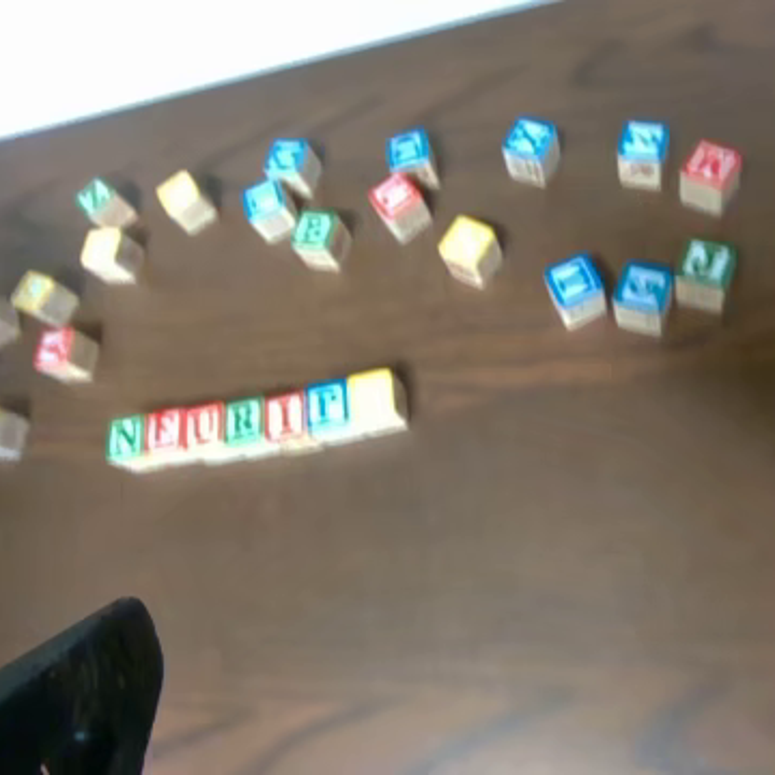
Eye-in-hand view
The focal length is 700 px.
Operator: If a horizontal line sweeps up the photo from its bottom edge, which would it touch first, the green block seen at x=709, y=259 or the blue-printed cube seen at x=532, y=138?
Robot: the green block
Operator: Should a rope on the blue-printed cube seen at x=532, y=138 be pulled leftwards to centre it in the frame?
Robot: yes
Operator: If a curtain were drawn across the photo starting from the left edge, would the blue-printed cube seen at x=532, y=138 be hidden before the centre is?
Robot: no
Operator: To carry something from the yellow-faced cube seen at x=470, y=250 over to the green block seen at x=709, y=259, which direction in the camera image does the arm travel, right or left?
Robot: right
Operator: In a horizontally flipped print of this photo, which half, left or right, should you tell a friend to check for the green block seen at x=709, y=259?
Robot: left
